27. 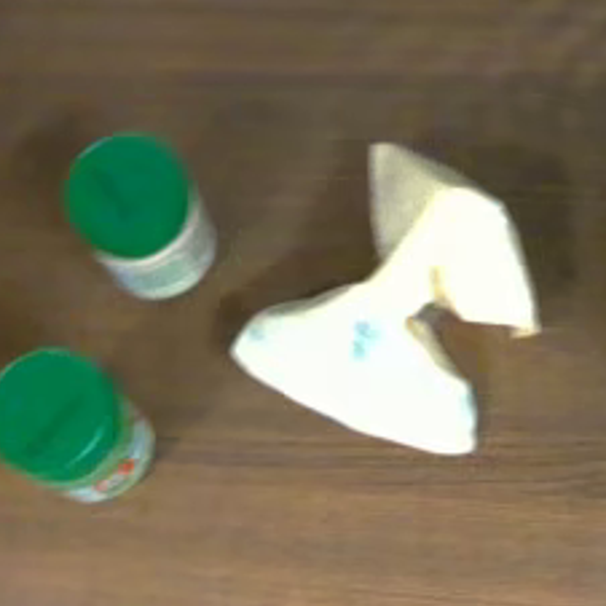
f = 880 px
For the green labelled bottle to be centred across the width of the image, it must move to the right.
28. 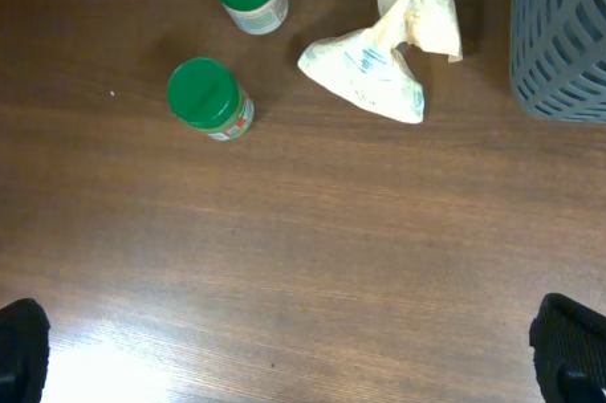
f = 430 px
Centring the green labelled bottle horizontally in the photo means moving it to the right.
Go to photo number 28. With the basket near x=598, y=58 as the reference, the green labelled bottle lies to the left in the picture.
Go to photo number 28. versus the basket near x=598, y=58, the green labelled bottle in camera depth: farther
